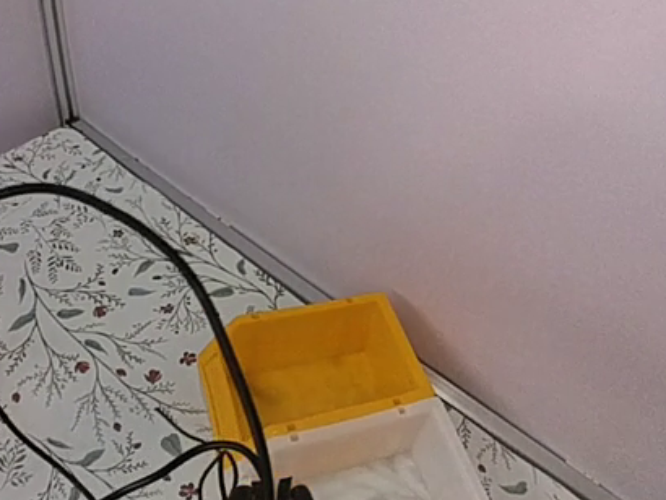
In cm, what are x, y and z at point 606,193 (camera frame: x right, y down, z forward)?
(19.4, -3.7, 35.8)

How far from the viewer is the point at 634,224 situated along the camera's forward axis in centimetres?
35.4

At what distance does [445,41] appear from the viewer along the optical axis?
38.3cm

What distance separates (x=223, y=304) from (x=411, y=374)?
0.758 feet

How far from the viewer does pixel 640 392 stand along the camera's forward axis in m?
0.407

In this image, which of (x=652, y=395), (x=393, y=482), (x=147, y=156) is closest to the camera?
(x=652, y=395)

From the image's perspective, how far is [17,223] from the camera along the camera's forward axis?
2.099 ft

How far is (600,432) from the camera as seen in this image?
455mm

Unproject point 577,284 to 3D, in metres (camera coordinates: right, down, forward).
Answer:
(0.193, 0.028, 0.408)

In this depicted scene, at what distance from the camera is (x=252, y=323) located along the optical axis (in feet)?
1.562

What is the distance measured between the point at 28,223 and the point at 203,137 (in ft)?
0.856

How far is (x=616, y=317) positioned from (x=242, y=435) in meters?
0.311

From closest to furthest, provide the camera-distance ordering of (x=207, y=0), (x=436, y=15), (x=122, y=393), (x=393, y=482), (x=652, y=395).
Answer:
(x=436, y=15) → (x=652, y=395) → (x=393, y=482) → (x=122, y=393) → (x=207, y=0)

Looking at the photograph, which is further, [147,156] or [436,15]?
[147,156]

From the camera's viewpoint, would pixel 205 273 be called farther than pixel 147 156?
No

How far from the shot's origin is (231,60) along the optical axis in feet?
1.781

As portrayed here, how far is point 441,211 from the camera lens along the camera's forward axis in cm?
46.5

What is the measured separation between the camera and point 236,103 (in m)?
0.573

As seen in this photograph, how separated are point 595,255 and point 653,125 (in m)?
0.111

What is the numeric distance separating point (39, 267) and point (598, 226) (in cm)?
58.2

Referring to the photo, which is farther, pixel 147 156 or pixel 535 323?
pixel 147 156

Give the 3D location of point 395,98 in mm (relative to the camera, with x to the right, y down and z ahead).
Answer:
(52, -123, 438)

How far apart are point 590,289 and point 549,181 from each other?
92mm
